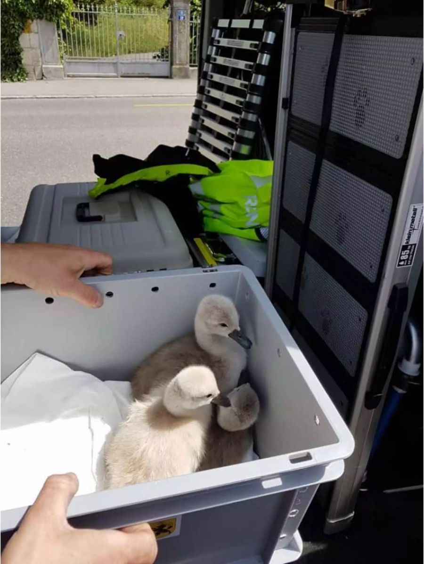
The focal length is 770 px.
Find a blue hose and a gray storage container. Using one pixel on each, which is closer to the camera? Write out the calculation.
Blue hose: at (386, 417), depth ≈ 194.7 cm
Gray storage container: at (107, 226), depth ≈ 217.6 cm
Comparison: 194.7 < 217.6
Closer to the camera: blue hose
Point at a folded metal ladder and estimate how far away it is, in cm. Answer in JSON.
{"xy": [232, 87], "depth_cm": 311.0}
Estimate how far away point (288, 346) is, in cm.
165.7
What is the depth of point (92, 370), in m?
1.960
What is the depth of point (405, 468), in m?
2.174
